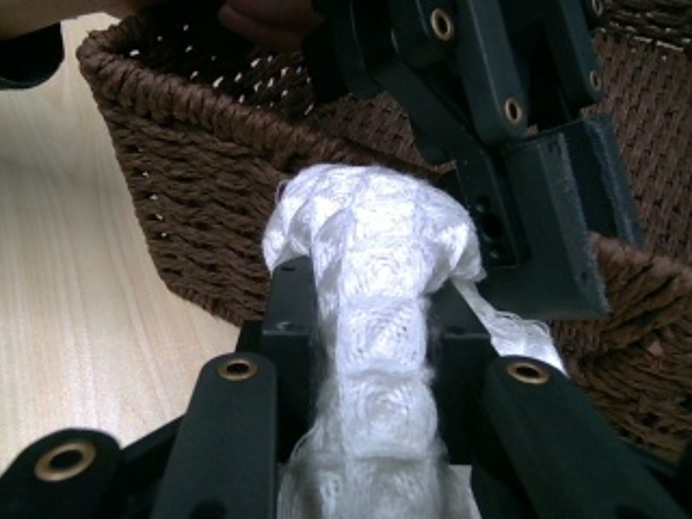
(1) What distance separates the wrap @ <370, 228> from the camera?
A: 5.7 inches
B: 3.2 inches
C: 1.7 inches
Solution: B
(2) What's the distance to the basket @ <195, 184> from the camera position?
A: 2.3 inches
B: 6.1 inches
C: 3.7 inches
D: 1.4 inches
Solution: B
(3) Quick check: how far is the wrap @ <370, 228> from the basket @ <195, 184>?
A: 3.7 inches
B: 1.1 inches
C: 0.6 inches
D: 2.0 inches
Solution: A
